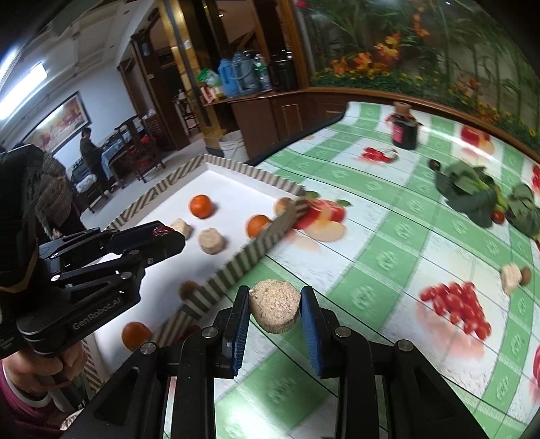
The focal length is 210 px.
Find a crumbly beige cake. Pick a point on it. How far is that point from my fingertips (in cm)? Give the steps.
Where the fingertips would meet: at (273, 297), depth ≈ 12.9 cm
Crumbly beige cake: at (274, 301), depth ≈ 11.1 cm
Forward = object depth - fingertip depth = 11.1 - 12.9 = -1.8 cm
Right of the fingertips ≈ 0.1 cm
Down from the fingertips ≈ -0.3 cm
Total distance = sqrt(forward^2 + right^2 + down^2) = sqrt((-1.8)^2 + 0.1^2 + (-0.3)^2) = 1.8 cm
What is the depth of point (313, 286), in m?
0.186
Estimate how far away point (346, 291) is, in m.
0.175
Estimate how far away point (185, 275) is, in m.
0.220
